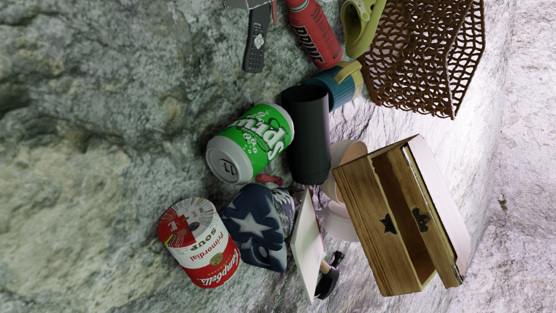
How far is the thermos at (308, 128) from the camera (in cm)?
86.0
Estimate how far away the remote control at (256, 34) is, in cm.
73.2
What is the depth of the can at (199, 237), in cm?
67.2
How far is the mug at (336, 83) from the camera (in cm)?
88.8
